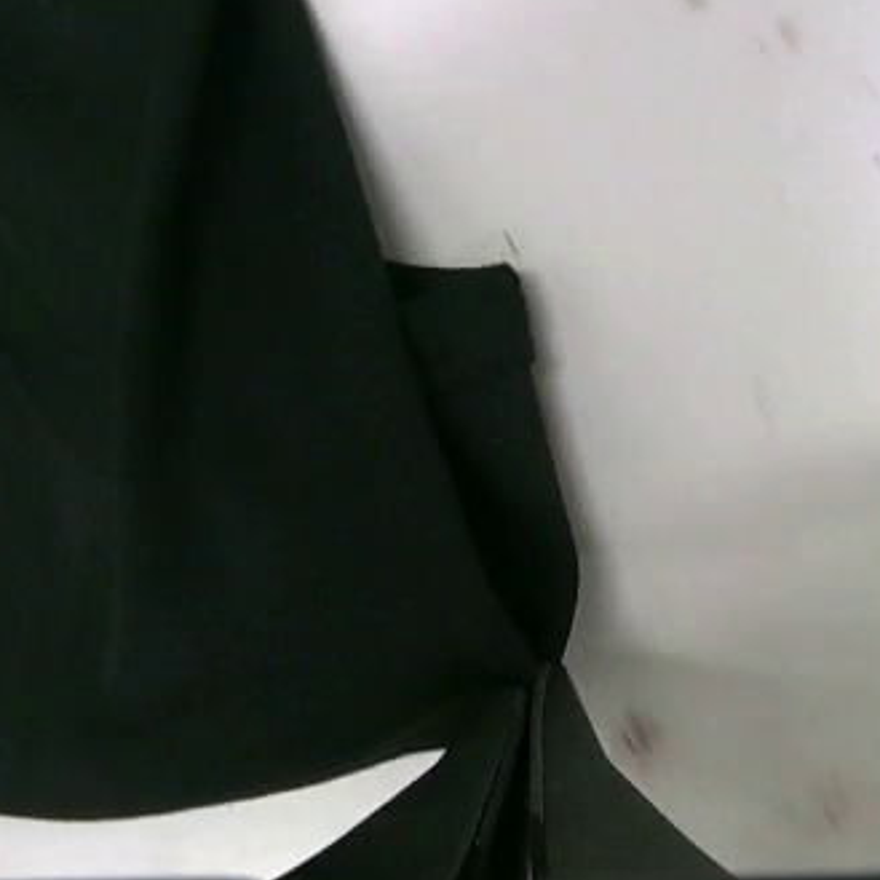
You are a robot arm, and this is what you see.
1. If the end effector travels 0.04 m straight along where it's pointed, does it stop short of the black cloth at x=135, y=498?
yep
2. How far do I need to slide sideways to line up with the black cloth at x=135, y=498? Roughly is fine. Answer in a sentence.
For the fingers to line up with the black cloth at x=135, y=498, the hand should shift 0.08 m left.
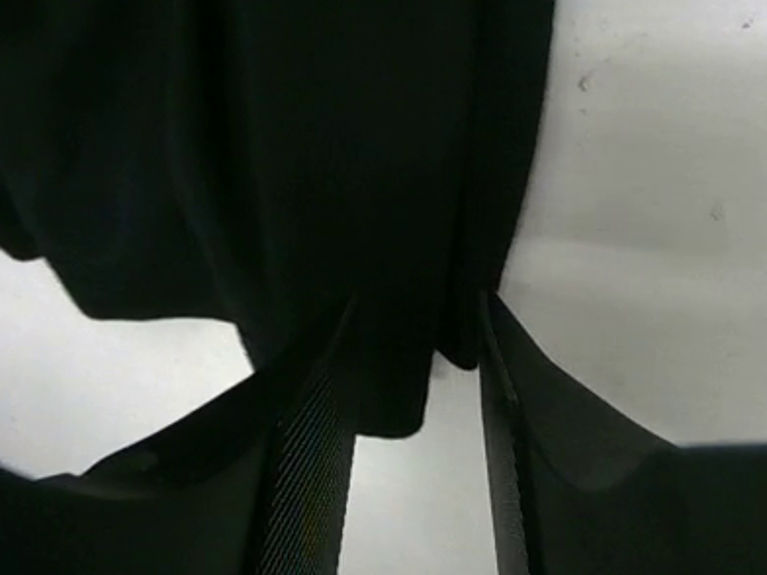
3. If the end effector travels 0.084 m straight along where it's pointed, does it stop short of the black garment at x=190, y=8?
nope
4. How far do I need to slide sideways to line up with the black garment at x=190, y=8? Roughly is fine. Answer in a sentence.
For the fingers to line up with the black garment at x=190, y=8, the hand should shift 0.05 m left.
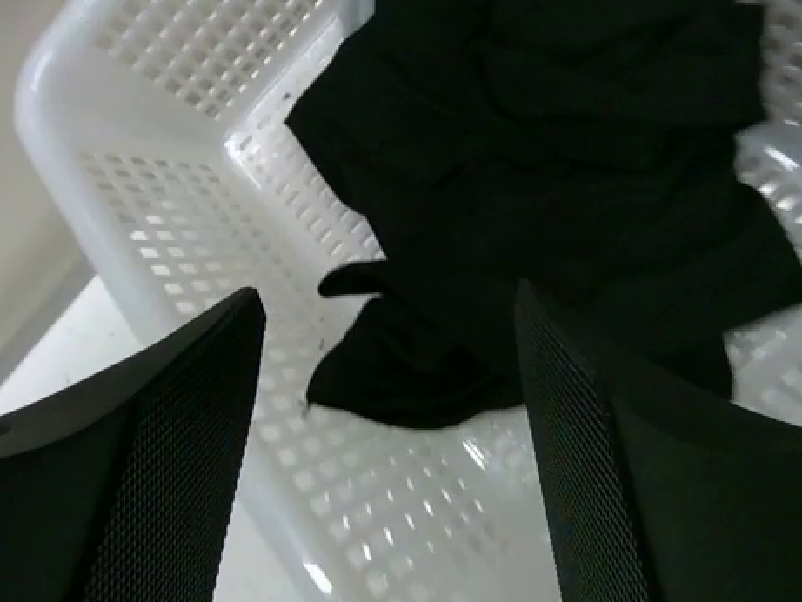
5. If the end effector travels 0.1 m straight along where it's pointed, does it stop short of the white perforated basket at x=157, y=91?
yep
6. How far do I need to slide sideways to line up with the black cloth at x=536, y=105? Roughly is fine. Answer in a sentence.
For the fingers to line up with the black cloth at x=536, y=105, the hand should shift 0.05 m right.
